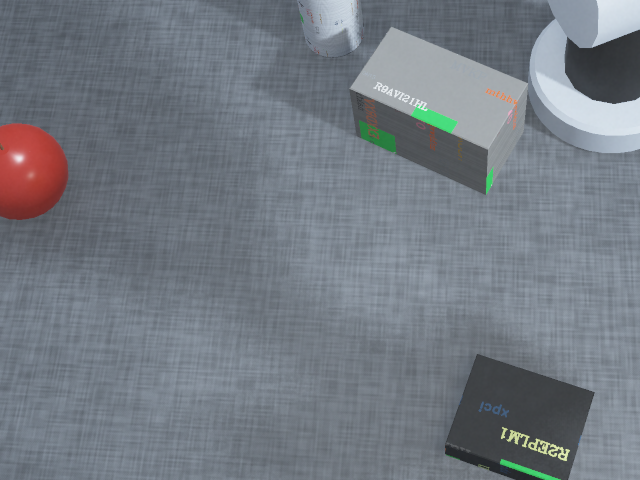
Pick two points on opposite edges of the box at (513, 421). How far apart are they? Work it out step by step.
True span ≈ 8.6 cm
Opposite edges: (459, 404), (578, 443)
Apparent span = √((578 − 459)² + (443 − 404)²) = 125 px
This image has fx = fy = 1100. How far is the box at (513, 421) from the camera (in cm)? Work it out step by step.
Distance from the camera = focal length × true span ÷ apparent span = 1100 × 8.6 ÷ 125 = 75.7 cm
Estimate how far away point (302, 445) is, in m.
0.819
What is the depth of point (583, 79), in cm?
86.9
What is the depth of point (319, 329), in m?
0.858
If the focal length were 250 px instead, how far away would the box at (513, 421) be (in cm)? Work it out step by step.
Distance from the camera = focal length × true span ÷ apparent span = 250 × 8.6 ÷ 125 = 17.2 cm
